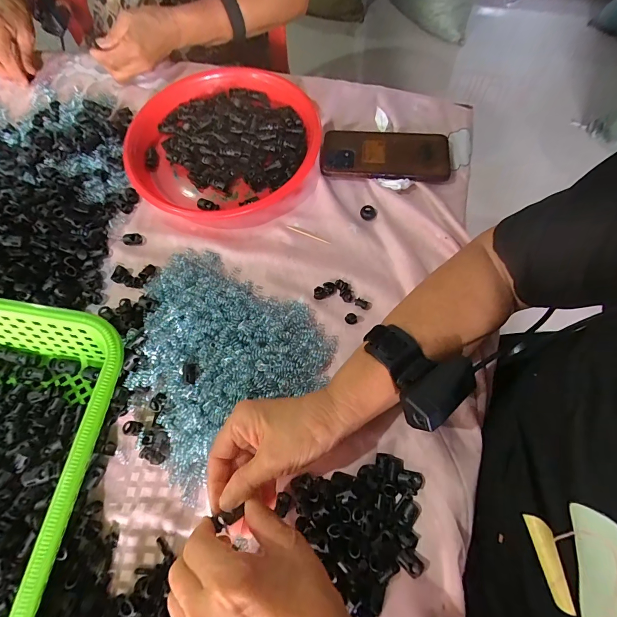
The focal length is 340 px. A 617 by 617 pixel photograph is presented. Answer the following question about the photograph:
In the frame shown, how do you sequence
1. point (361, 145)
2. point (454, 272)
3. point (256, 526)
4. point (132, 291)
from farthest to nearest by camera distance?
point (361, 145)
point (132, 291)
point (454, 272)
point (256, 526)

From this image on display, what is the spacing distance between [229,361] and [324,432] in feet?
0.41

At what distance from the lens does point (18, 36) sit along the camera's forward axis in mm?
518

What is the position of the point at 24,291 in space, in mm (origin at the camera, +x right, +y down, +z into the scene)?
(-314, -19, 373)

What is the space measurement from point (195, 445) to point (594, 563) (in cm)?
30.3

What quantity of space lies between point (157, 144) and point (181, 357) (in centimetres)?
31.9

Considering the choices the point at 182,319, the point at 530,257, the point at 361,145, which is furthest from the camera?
the point at 361,145

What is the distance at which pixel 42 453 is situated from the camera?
0.30 metres

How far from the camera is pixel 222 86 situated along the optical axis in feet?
1.64

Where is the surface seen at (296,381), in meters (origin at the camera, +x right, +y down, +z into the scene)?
(-0.012, 0.074, 0.343)

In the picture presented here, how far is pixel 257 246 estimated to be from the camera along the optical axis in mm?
411

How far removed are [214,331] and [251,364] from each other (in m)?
0.05

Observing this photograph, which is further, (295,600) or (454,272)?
(454,272)

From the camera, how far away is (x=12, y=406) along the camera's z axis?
12.63 inches

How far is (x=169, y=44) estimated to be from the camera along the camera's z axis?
1.753 feet

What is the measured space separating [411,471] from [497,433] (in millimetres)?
86

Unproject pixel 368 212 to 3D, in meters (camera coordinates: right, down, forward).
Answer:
(0.074, -0.119, 0.419)

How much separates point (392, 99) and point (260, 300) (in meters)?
0.36

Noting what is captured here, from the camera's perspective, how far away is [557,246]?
0.897ft

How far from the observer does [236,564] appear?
20.6 cm

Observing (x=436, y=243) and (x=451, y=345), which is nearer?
(x=451, y=345)

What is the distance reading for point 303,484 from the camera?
12.23 inches
